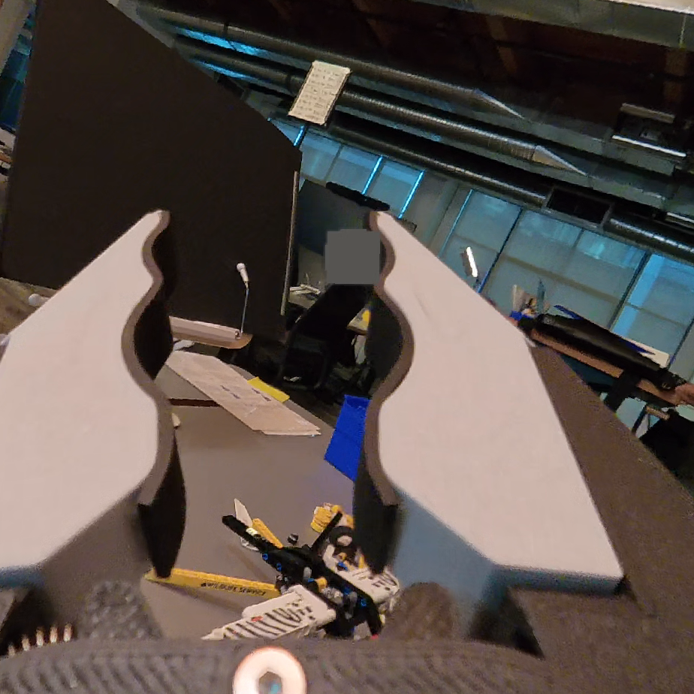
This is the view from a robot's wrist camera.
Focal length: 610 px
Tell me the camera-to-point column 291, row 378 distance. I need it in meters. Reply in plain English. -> Point column 291, row 378 sits about 3.14 m away.
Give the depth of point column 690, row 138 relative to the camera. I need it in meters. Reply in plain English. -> 4.65 m.
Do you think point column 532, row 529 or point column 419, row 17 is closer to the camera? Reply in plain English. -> Point column 532, row 529 is the nearer one.
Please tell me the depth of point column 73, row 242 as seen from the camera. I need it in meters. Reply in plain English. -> It's about 0.51 m away.
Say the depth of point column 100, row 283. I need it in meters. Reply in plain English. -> The depth is 0.10 m.
